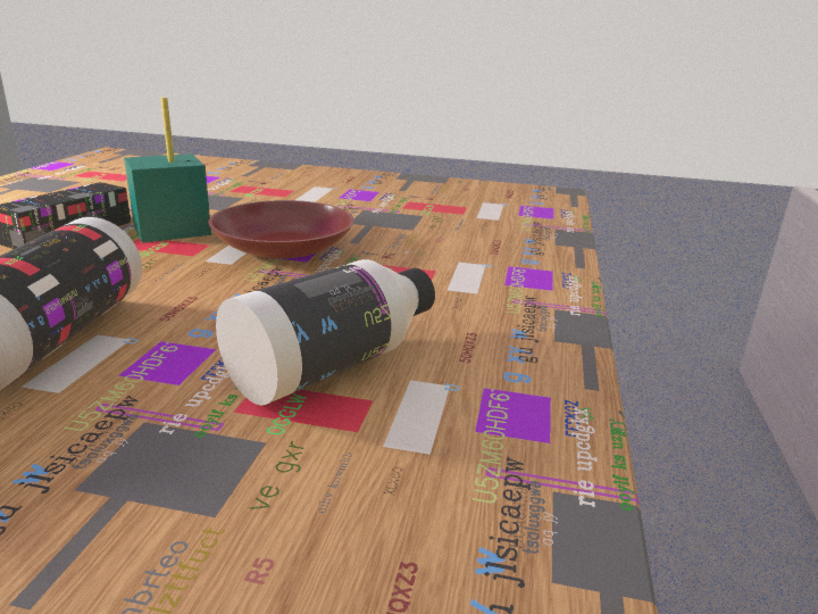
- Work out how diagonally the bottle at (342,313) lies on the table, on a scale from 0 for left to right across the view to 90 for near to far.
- 45 deg
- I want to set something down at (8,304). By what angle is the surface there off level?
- 49 deg
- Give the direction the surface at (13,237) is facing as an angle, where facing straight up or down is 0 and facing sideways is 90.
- 90 deg
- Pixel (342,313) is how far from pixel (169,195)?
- 30 cm
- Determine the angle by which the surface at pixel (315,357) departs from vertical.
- 1 deg
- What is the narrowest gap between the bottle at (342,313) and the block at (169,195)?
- 24 cm
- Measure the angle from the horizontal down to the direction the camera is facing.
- 25 deg
